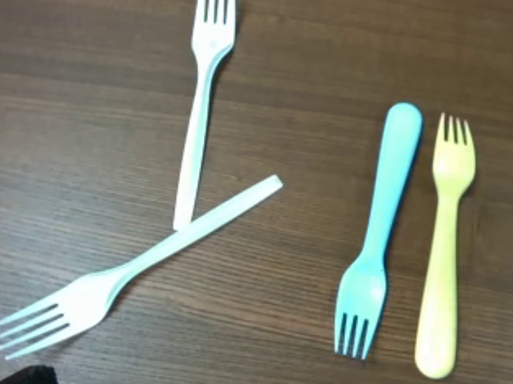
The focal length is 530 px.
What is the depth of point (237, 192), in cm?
31.1
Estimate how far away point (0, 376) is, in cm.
26.9
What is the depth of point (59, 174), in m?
0.306
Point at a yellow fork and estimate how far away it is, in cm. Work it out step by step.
Pixel: (455, 147)
Endpoints: (433, 378), (458, 119)
Span in pixels = √((458 − 433)² + (378 − 119)²) = 260 px
Physical span ≈ 15.8 cm
Depth = focal length × physical span ÷ span in pixels = 530 × 15.8 ÷ 260 = 32.2 cm
